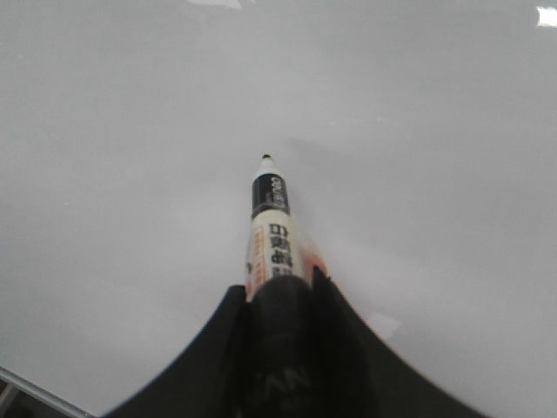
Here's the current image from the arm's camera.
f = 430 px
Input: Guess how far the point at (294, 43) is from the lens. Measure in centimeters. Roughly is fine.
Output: around 22 centimeters
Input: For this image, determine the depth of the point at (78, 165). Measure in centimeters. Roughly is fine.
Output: around 32 centimeters
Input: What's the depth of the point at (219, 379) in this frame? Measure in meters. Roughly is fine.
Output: around 0.07 meters
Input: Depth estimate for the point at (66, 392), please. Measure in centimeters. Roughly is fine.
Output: around 44 centimeters
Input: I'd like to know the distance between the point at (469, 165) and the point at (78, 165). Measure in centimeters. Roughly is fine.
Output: around 26 centimeters
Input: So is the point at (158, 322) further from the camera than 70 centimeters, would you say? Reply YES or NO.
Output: NO
